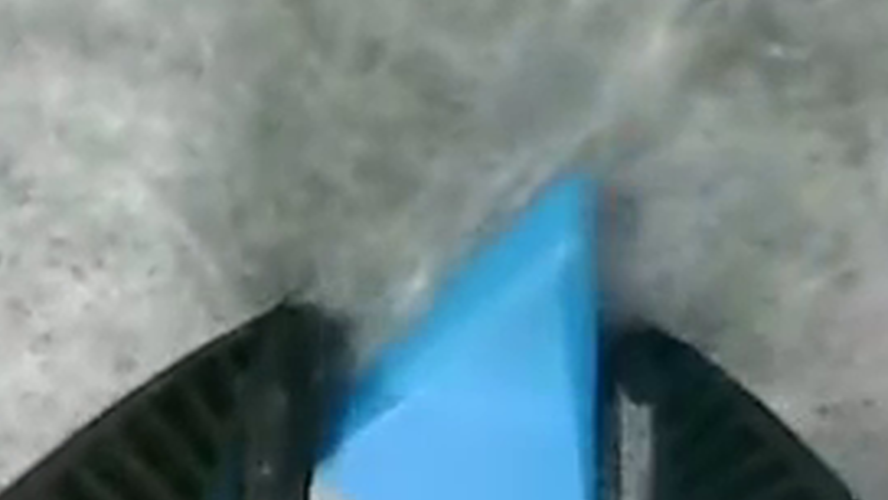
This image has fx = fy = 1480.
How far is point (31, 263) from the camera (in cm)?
11.9
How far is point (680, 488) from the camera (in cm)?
10.6
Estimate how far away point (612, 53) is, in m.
0.108
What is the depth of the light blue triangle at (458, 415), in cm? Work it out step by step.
Physical size ≈ 2.2 cm
Opposite edges: (344, 415), (612, 415)
Size in the image = 612 - 344 = 268 px
Distance = focal length · physical size / size in the image = 1480 · 2.2 / 268 = 12.1 cm
